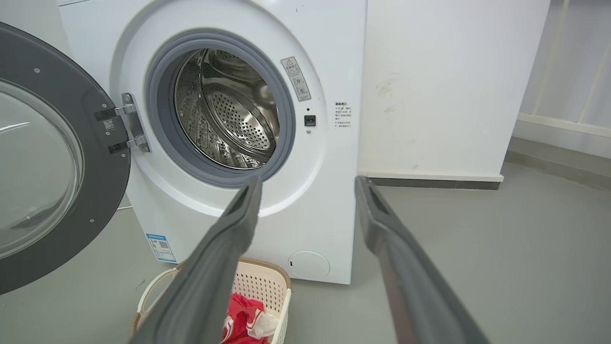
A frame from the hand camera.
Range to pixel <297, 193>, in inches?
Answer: 21.5 in.
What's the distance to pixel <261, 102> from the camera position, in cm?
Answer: 86.4 cm.
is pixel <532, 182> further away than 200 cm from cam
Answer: No.
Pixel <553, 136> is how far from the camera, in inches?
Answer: 49.3 in.
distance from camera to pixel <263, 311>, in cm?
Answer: 60.8 cm.
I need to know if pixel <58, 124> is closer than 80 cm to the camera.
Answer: Yes.
